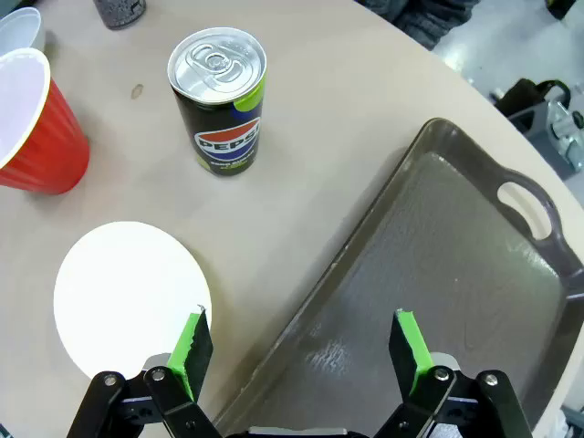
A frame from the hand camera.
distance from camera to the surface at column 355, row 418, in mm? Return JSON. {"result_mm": 232}
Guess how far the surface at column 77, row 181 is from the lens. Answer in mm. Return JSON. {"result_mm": 237}
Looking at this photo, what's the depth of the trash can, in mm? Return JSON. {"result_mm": null}
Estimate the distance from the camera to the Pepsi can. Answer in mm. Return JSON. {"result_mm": 146}
